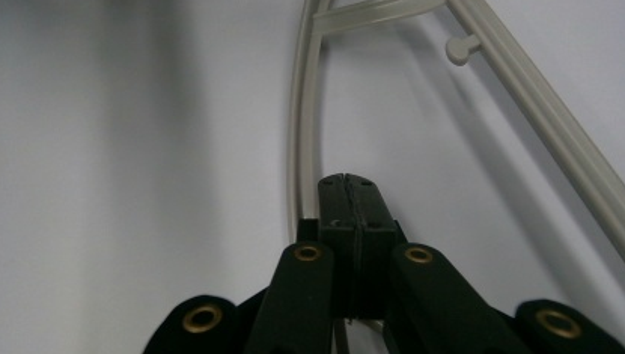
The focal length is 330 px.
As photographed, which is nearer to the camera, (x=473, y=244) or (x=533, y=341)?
(x=533, y=341)

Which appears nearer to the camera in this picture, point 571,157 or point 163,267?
point 571,157

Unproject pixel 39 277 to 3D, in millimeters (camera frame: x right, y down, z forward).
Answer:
(-121, 45, 144)

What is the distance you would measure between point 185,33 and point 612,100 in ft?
0.735

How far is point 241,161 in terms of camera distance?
0.160 metres

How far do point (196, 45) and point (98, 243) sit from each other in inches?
4.58

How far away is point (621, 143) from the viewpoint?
0.147 m

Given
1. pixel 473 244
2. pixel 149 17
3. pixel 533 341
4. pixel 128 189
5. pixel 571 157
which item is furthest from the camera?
pixel 149 17

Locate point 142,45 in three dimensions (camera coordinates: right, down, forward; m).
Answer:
(-0.099, -0.077, 0.189)

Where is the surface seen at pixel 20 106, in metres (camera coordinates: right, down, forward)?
(-0.162, -0.039, 0.179)

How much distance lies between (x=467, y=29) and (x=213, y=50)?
0.133 metres

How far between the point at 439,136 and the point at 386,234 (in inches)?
3.76

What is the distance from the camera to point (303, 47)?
0.177 m

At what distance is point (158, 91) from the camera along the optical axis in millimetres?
177

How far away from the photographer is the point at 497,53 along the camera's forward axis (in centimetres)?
14.0

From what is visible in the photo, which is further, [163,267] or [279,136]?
[279,136]

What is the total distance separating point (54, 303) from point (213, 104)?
11.4 centimetres

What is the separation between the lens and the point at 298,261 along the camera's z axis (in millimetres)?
73

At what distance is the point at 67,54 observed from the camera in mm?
191

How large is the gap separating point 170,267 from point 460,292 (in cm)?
12.2

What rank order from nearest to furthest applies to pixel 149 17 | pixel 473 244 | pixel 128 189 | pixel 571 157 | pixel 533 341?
pixel 533 341 → pixel 571 157 → pixel 473 244 → pixel 128 189 → pixel 149 17

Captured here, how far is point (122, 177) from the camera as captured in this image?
0.526ft

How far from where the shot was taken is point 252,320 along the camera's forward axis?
0.218 feet
